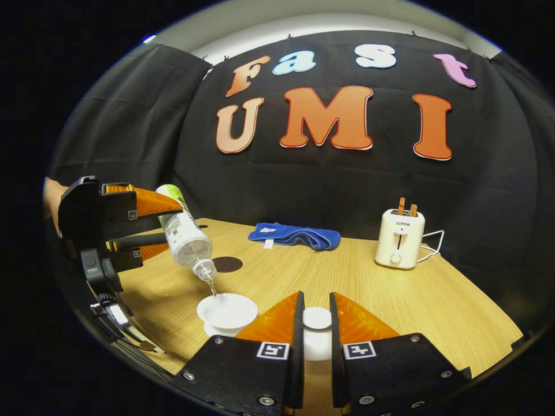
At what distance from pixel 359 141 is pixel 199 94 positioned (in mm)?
1051

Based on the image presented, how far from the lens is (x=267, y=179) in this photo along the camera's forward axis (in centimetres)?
74.7

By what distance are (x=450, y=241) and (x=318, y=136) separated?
0.649 meters

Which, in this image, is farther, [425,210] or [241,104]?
[241,104]

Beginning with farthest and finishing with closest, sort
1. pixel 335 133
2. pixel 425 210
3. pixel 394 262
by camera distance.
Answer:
pixel 335 133, pixel 425 210, pixel 394 262

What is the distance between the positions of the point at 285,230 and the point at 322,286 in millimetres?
386

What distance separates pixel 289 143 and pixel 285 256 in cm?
46.8

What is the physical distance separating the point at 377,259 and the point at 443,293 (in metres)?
0.218

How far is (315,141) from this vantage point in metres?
0.613

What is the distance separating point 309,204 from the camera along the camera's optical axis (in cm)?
68.1

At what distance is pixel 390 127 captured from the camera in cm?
46.6

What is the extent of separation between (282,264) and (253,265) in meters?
0.080

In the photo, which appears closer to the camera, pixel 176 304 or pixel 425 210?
pixel 176 304

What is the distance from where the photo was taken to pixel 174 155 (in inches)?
37.45

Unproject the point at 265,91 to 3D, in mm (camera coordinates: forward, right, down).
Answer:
(682, -91, -599)

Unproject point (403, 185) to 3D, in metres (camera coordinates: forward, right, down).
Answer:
(0.490, 0.403, -0.087)

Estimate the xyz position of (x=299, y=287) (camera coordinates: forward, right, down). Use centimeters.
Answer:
(35.3, 4.0, 19.0)

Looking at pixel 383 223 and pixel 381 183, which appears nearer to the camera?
pixel 383 223

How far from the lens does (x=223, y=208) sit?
2.962ft

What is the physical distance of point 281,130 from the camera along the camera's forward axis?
0.673 m

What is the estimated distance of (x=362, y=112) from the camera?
0.502 m

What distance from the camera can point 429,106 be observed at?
0.360 m

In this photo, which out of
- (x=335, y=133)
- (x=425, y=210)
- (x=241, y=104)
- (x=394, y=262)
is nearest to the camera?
(x=394, y=262)
